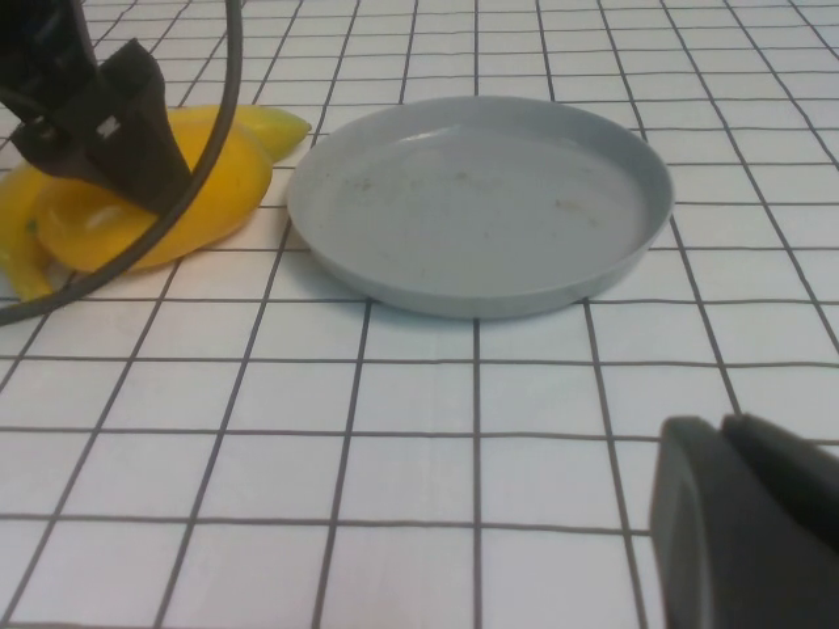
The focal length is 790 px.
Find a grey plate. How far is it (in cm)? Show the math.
Position in the image: (479, 211)
Opposite edges: (287, 207), (671, 207)
Apparent span = 671 - 287 = 384 px
Real span: about 18.9 cm
Depth = focal length * real span / apparent span = 790 * 18.9 / 384 = 38.9 cm
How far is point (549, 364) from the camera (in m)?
0.330
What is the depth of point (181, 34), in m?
0.645
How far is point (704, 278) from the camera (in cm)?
37.0
